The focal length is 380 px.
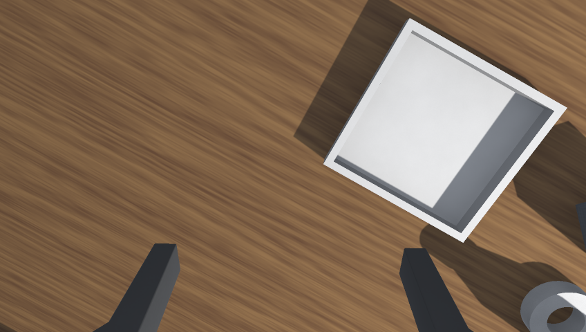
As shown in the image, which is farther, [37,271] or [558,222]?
[37,271]

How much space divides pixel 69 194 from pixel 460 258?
15.91 inches

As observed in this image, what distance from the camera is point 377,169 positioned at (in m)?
0.349

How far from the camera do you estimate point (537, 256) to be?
0.354 m

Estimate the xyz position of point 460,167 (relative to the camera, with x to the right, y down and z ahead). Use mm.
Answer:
(150, 1, 339)

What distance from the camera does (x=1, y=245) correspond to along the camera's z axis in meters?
0.430

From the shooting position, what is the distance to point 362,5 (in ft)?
1.044

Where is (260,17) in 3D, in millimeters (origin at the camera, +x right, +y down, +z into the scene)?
(-29, -130, 331)

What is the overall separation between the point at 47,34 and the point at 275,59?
22.1 cm

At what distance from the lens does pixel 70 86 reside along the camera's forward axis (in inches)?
14.56

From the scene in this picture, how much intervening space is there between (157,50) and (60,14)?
0.098m

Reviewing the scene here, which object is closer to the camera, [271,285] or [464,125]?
[464,125]

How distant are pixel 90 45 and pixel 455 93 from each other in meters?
0.335

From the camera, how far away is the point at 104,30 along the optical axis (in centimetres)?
35.1

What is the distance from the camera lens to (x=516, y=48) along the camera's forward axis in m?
0.312

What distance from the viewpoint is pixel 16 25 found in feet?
1.185

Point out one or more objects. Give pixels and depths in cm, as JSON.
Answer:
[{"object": "tray", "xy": [441, 131], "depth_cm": 33.3}]

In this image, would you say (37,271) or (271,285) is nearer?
(271,285)
